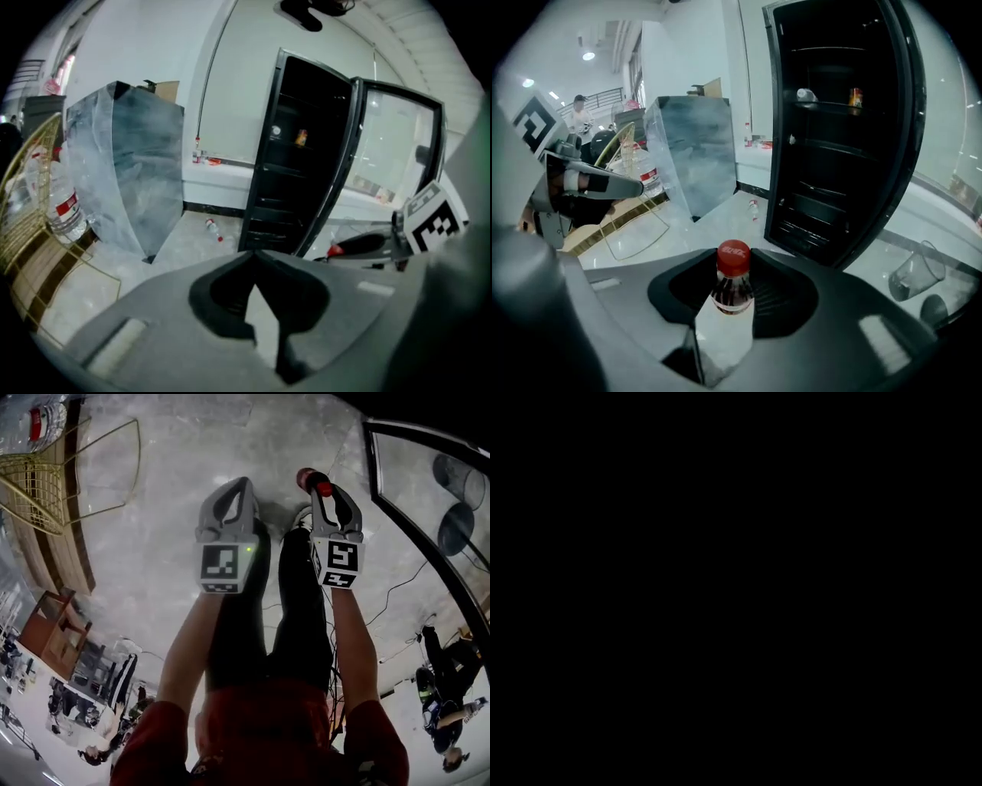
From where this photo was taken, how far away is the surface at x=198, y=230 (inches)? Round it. 30 in
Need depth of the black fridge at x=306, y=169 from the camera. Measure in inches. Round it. 27 in
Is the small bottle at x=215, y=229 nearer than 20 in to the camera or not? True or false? false
